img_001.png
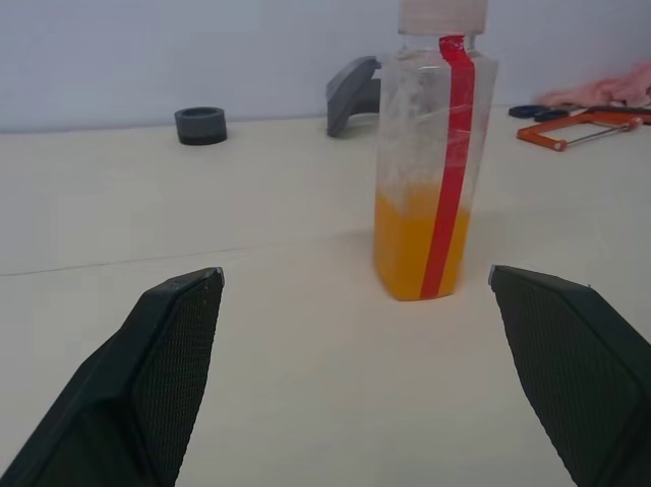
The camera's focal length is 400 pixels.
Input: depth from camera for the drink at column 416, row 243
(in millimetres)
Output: 220
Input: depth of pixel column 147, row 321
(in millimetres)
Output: 70
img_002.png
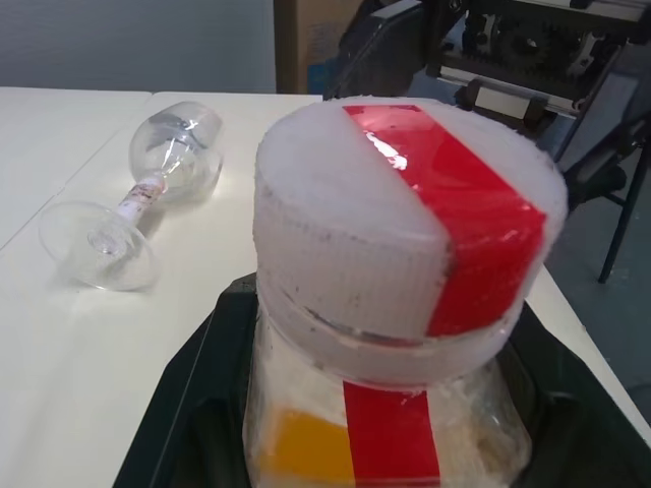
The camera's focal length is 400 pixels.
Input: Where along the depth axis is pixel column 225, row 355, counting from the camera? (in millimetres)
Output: 65
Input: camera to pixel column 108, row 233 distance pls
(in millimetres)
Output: 279
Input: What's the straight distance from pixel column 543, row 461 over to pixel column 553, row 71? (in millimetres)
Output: 122
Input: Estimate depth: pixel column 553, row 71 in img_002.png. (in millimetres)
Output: 132
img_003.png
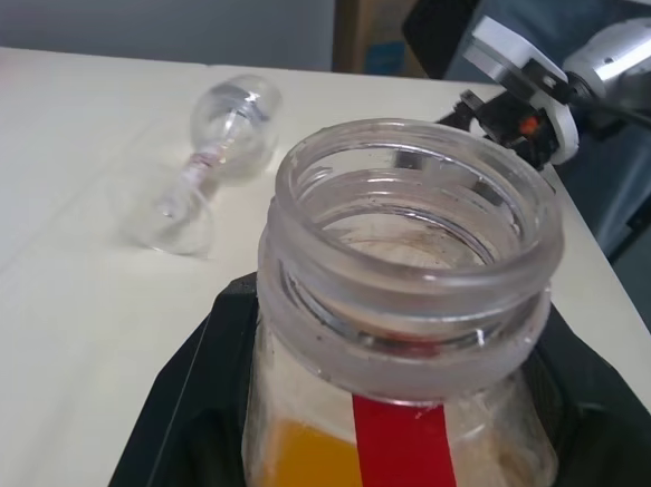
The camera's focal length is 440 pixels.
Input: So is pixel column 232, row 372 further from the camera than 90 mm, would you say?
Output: no
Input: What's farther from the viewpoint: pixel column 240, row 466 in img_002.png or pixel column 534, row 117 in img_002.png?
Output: pixel column 534, row 117 in img_002.png
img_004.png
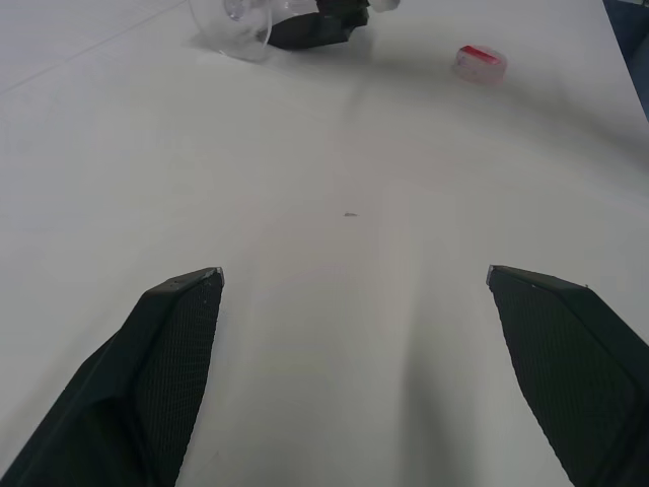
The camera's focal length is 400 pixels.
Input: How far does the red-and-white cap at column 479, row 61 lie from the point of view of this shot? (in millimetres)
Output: 313
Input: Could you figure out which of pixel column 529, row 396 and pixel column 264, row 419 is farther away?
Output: pixel column 264, row 419
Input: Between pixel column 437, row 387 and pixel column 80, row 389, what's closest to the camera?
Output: pixel column 80, row 389
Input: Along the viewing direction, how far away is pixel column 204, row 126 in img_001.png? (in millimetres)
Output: 521
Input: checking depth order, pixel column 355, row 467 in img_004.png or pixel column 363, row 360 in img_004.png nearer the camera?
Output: pixel column 355, row 467 in img_004.png
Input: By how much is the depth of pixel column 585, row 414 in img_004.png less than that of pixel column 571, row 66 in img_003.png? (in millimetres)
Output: 231
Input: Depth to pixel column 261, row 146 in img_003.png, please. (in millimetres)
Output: 392
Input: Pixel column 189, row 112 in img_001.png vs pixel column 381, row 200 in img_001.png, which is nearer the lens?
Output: pixel column 381, row 200 in img_001.png
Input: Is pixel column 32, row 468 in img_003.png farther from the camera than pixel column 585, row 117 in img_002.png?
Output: yes
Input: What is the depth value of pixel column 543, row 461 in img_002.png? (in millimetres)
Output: 62
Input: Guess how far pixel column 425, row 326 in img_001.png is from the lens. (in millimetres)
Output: 228
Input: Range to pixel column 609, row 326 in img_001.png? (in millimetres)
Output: 67
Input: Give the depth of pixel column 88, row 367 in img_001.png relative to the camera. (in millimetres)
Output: 62
